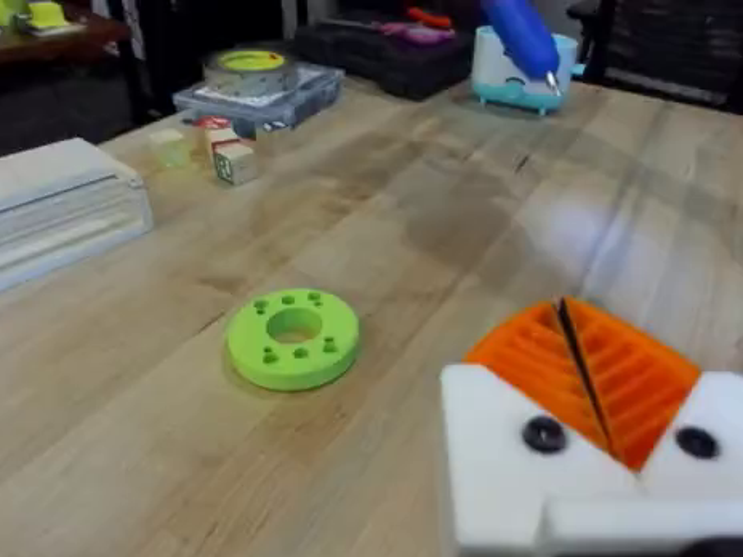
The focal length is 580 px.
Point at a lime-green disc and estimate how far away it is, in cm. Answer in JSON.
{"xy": [292, 330], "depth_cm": 41.7}
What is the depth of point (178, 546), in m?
0.291
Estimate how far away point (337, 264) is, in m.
0.490
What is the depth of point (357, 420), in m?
0.361
